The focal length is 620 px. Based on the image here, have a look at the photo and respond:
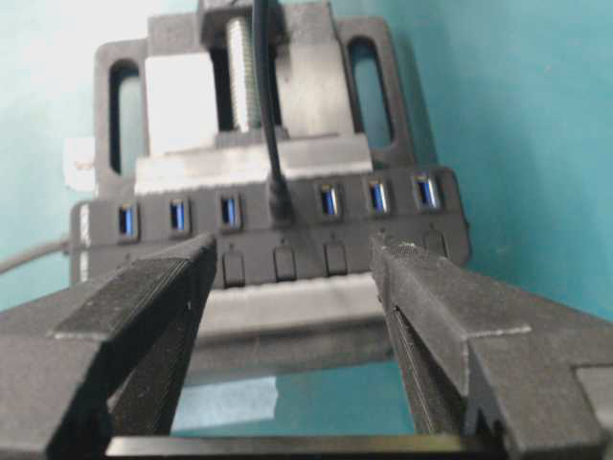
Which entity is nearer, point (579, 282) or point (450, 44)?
point (579, 282)

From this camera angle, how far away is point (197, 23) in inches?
12.47

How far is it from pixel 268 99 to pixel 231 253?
8.6cm

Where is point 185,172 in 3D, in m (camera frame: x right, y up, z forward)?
(-0.050, 0.028, 0.264)

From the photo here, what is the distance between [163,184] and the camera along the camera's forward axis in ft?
0.86

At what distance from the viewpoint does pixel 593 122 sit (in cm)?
33.5

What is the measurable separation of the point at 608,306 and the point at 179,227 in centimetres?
20.9

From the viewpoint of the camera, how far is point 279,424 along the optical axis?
0.934 feet

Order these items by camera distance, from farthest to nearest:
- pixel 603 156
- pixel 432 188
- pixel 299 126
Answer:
pixel 603 156, pixel 299 126, pixel 432 188

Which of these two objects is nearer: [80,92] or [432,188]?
[432,188]

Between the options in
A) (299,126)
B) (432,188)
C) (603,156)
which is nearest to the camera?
(432,188)

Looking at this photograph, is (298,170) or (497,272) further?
(497,272)

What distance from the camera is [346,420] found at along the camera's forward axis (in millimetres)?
285

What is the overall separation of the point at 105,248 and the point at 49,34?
0.551 feet

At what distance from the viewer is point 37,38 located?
0.35m

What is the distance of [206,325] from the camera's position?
24.3 cm

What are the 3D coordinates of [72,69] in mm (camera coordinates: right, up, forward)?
(-127, 93, 344)

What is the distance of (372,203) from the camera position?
25.8cm

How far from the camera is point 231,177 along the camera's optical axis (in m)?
0.26

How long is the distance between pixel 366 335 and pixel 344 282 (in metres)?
0.02

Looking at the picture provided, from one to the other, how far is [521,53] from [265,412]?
240 mm

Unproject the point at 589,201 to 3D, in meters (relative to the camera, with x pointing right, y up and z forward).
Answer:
(0.148, 0.019, 0.320)

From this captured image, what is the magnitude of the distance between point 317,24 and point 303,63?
2.7 cm
